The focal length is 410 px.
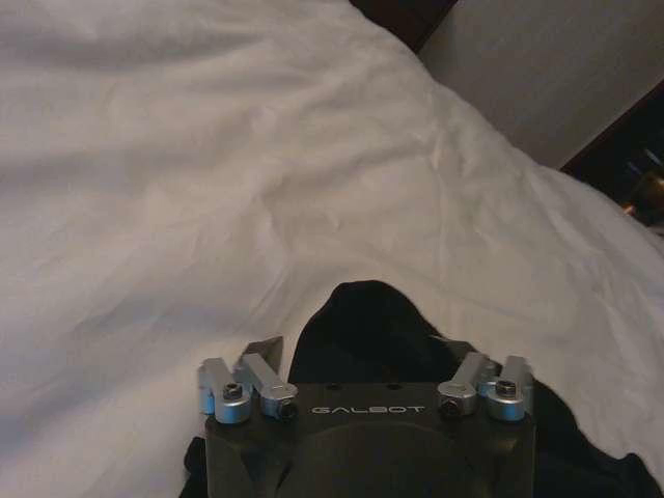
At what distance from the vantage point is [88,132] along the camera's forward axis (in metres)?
0.234

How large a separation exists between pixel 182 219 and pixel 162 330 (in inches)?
2.95

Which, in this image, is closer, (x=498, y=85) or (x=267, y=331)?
(x=267, y=331)

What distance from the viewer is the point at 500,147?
1095mm

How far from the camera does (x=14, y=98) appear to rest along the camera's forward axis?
0.215 m

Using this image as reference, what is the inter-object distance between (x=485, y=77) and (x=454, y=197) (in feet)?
9.641

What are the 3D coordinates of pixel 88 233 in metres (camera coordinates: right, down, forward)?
(-0.116, -0.009, 0.191)

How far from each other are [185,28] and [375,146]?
0.776ft

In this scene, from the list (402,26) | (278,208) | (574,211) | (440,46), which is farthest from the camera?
(440,46)

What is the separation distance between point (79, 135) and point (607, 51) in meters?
3.575

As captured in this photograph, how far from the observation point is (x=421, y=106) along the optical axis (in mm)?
793

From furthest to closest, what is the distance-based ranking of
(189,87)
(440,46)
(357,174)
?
1. (440,46)
2. (357,174)
3. (189,87)

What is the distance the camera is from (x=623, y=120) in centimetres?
297.8

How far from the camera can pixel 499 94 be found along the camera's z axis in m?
3.083

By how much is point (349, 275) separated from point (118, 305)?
15.1 cm

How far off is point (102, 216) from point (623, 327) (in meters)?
0.727

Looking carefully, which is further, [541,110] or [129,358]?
[541,110]

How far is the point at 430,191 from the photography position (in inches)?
19.70

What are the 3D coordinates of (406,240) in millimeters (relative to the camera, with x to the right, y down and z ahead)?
(66, -13, 383)

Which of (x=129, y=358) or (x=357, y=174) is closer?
(x=129, y=358)

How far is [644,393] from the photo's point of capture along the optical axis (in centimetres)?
52.3

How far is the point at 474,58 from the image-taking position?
117.06 inches

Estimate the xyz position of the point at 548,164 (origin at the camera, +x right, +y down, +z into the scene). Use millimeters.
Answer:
(1701, -714, 3272)
